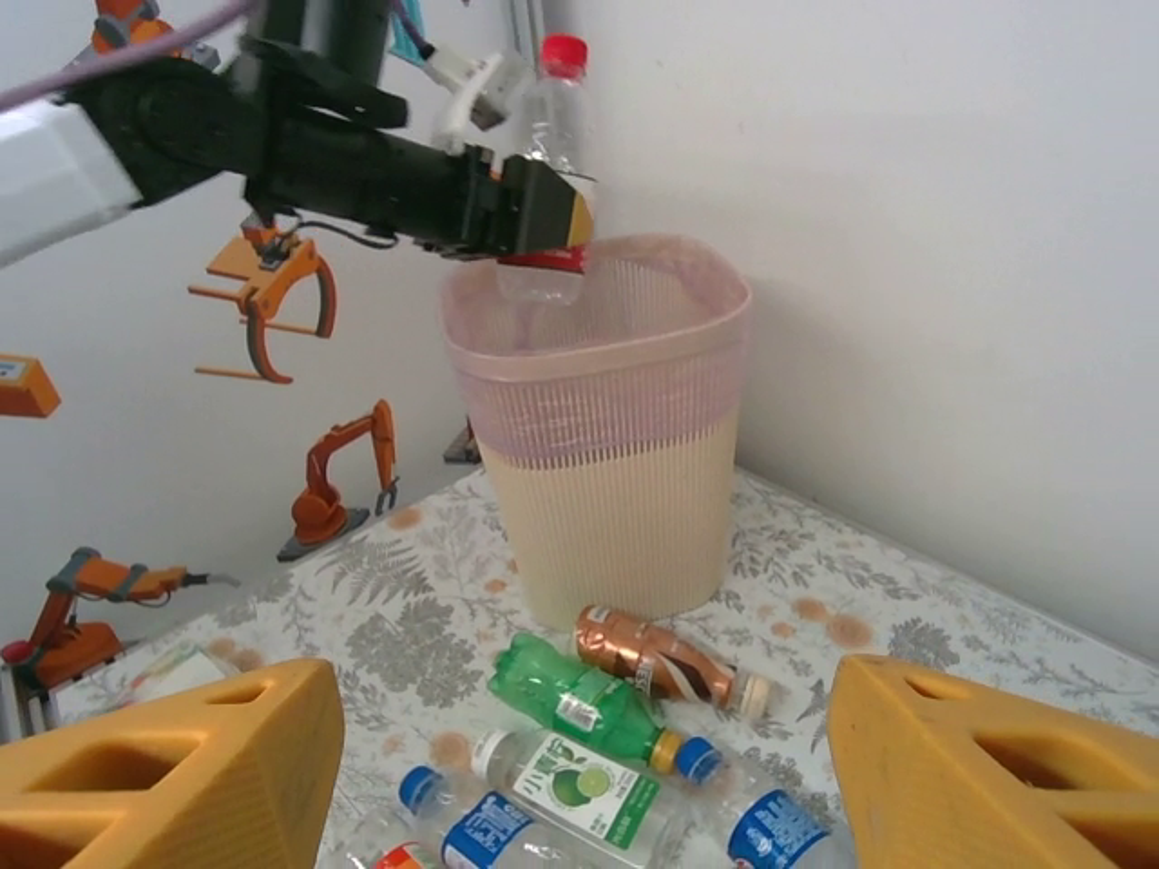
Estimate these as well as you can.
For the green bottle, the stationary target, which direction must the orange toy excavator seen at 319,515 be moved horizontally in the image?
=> Right
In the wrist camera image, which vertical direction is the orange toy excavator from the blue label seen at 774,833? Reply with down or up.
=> Up
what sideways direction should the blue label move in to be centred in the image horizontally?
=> Left
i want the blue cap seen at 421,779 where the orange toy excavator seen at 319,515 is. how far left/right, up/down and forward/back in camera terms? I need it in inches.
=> Left: 8.2 inches; up: 6.0 inches; forward: 14.5 inches
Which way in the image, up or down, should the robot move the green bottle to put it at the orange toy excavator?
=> Up
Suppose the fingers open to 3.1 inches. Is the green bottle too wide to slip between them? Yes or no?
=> No
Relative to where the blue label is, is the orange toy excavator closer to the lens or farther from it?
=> Farther
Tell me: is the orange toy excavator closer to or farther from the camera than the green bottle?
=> Farther
